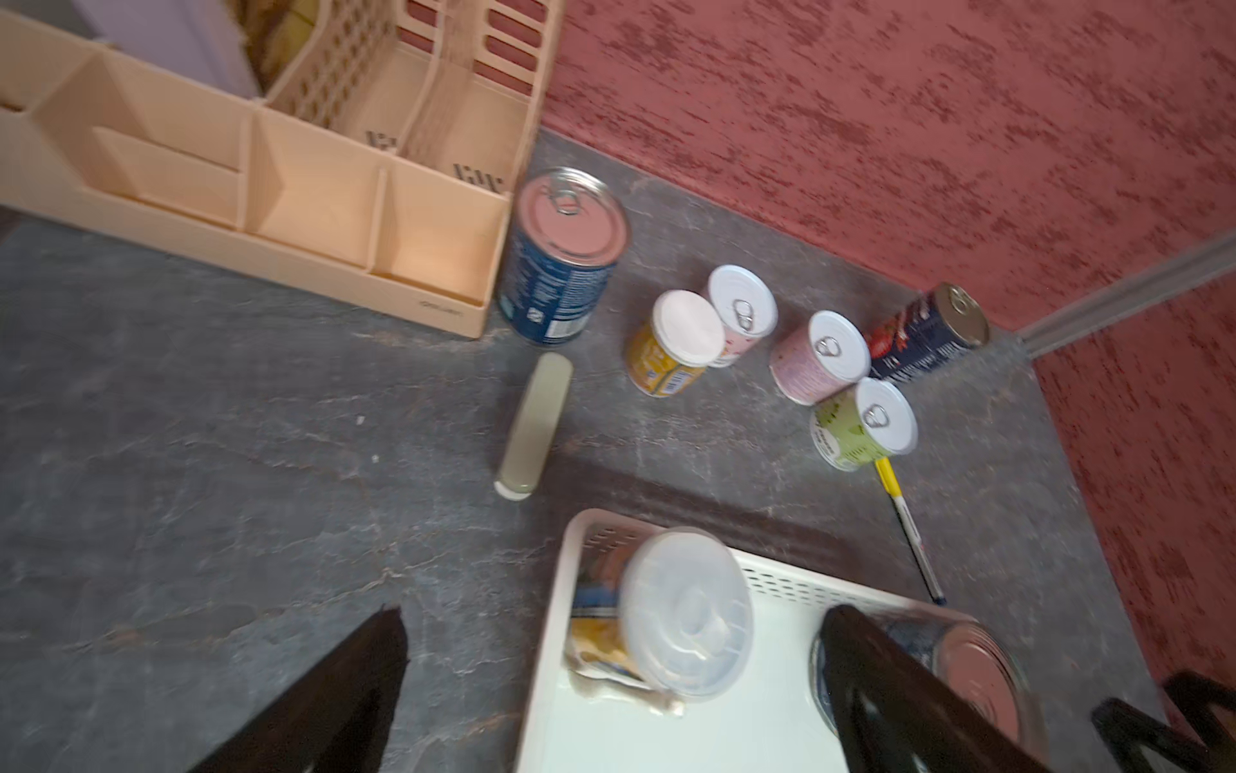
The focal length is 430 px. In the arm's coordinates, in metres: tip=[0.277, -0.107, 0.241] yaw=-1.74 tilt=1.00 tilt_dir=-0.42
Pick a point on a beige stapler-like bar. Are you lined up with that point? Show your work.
Beige stapler-like bar: pixel (535, 422)
Spot straight below the gripper: (485, 629)
Gap right in the image ≈ 0.014 m
Gap up in the image ≈ 0.124 m
Image right, in the arm's axes = (cos(yaw), sin(yaw)) = (cos(-1.74), sin(-1.74)) = (-0.168, -0.986)
Image up, in the arm's axes = (-sin(yaw), cos(yaw)) = (0.986, -0.168)
Move = gap right × image right + gap up × image up = 0.014 × (-0.168, -0.986) + 0.124 × (0.986, -0.168) = (0.120, -0.035) m
Goal = tip + move = (0.277, -0.107) + (0.120, -0.035) = (0.397, -0.142) m
Length of the move = √(0.120² + (-0.035)²) = 0.125 m
Lined up (within 0.02 m)? 0.125 ≥ 0.02, so no
